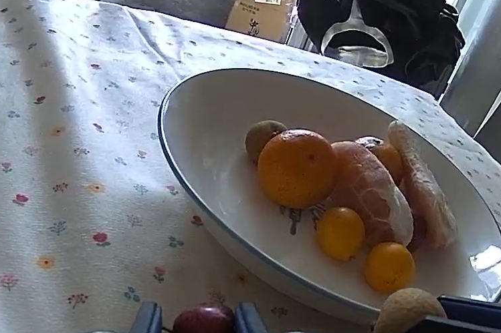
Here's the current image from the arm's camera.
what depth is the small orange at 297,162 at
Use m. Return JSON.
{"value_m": 0.252}
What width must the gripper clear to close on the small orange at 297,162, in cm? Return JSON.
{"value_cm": 4.2}
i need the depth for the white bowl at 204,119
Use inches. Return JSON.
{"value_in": 10.9}
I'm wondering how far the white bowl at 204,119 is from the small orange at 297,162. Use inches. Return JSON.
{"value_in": 2.3}
